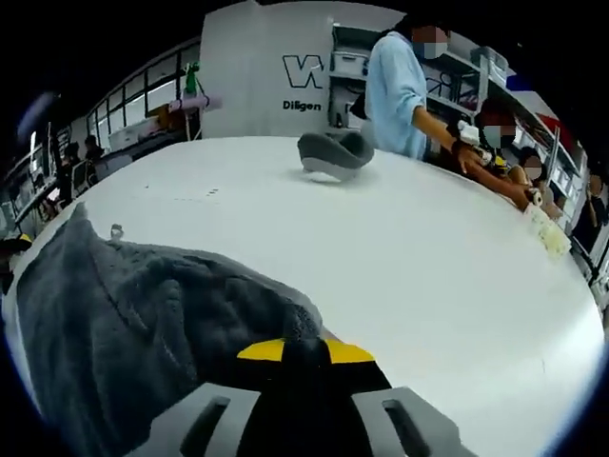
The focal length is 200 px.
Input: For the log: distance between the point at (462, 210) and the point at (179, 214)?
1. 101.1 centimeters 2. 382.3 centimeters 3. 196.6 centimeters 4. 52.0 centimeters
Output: 4
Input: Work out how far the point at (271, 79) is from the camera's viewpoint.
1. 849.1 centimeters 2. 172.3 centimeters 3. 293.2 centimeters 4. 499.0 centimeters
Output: 2
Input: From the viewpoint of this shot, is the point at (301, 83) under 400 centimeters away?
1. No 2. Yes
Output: 2
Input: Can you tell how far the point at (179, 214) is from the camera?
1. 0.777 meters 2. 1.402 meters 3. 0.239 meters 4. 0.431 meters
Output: 3
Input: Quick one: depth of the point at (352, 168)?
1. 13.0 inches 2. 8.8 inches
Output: 1
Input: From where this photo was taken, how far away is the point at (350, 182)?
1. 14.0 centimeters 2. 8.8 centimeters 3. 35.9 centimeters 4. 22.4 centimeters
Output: 3
